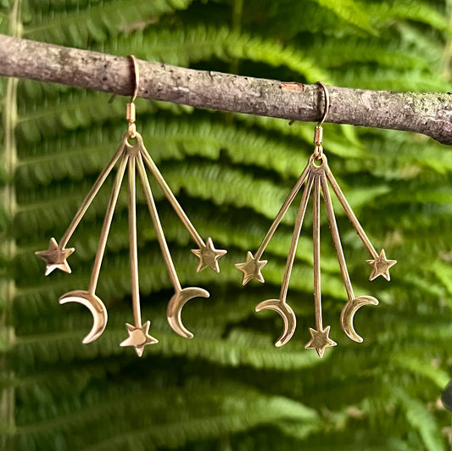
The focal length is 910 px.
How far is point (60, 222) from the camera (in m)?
0.289
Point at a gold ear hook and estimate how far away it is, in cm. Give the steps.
Position in the image: (131, 103)
Endpoints: (131, 137), (134, 56)
Size in pixels = √((134 - 131)² + (137 - 56)²) = 81 px
Real size ≈ 1.8 cm
Depth = focal length · real size / size in pixels = 910 · 1.8 / 81 = 20.2 cm
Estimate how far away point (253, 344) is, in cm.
29.8
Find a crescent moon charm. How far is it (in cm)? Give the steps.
Position in the image: (93, 309)
Endpoints: (76, 290), (103, 331)
Size in pixels = √((103 - 76)² + (331 - 290)²) = 49 px
Real size ≈ 1.1 cm
Depth = focal length · real size / size in pixels = 910 · 1.1 / 49 = 20.4 cm
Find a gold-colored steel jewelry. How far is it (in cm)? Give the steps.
Position in the image: (88, 297)
Endpoints: (131, 55), (139, 355)
Size in pixels = √((139 - 131)² + (355 - 55)²) = 300 px
Real size ≈ 6.7 cm
Depth = focal length · real size / size in pixels = 910 · 6.7 / 300 = 20.3 cm
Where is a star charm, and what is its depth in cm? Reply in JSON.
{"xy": [55, 257], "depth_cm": 20.3}
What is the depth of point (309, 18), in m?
0.293
